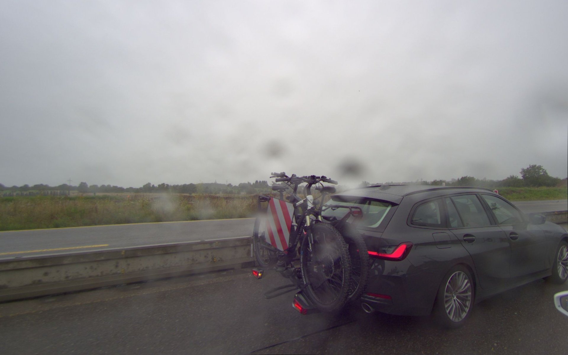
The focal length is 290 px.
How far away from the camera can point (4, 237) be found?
23.6 feet

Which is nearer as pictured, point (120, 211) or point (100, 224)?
point (100, 224)

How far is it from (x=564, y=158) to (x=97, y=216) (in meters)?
43.3

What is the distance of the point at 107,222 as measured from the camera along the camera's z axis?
34.3ft

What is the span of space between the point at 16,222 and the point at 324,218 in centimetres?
1215

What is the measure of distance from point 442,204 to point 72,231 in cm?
928

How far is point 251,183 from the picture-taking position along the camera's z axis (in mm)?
2499

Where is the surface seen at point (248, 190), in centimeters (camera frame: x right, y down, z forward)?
(-32, 9, 243)

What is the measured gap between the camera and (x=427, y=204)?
11.5ft

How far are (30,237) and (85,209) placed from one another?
533 cm

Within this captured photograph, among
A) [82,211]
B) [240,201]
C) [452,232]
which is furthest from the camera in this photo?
[82,211]

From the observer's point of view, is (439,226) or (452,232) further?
(439,226)

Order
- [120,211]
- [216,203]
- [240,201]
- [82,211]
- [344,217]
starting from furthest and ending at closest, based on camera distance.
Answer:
[120,211], [82,211], [344,217], [240,201], [216,203]

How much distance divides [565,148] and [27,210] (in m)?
46.0

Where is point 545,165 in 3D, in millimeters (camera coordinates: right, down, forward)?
(28129, -1435, 31628)

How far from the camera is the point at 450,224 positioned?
3.03 meters

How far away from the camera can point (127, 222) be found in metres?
9.93

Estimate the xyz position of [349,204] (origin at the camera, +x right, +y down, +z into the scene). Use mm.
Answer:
(606, 229, 2778)

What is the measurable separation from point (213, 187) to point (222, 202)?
0.63ft

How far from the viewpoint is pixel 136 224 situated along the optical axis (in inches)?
375

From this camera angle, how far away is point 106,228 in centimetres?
880

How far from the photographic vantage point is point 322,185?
369cm

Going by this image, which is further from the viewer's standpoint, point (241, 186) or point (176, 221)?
point (176, 221)
